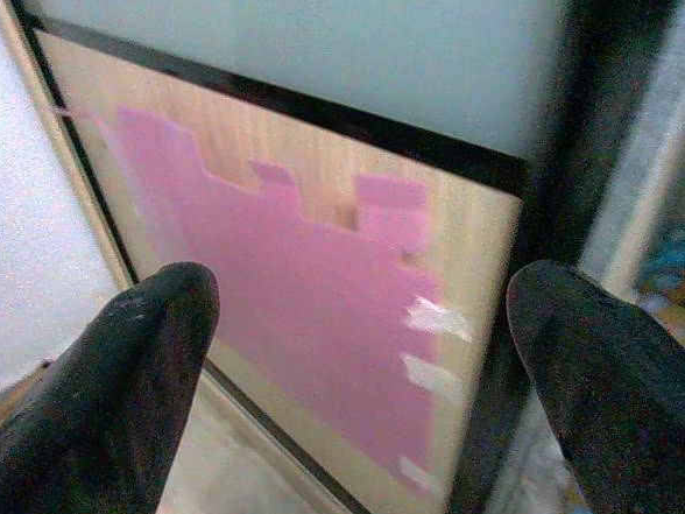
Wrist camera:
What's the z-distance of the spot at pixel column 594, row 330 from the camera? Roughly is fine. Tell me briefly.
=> Depth: 72 millimeters.
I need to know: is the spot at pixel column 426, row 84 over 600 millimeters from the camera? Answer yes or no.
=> No.
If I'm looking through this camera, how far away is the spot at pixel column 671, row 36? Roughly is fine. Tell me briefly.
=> The camera is 175 millimeters from the spot at pixel column 671, row 36.
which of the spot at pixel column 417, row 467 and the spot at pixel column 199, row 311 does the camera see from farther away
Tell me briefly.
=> That would be the spot at pixel column 417, row 467.
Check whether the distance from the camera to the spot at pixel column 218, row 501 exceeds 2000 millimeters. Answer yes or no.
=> No.
